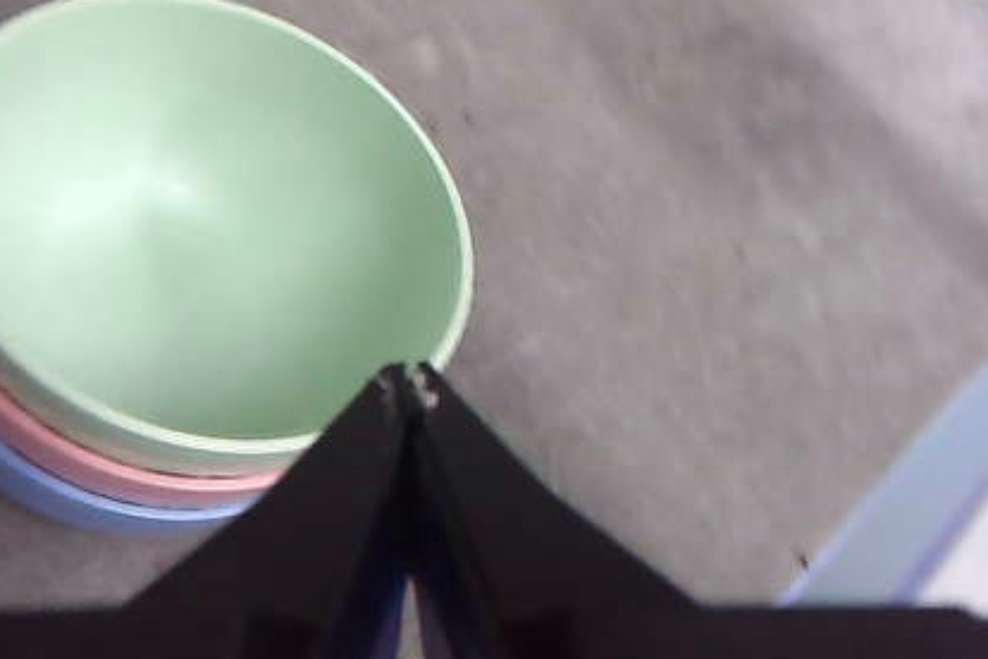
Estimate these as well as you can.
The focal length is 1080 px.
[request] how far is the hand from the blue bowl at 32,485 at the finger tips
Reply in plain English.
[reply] Distance is 0.188 m.
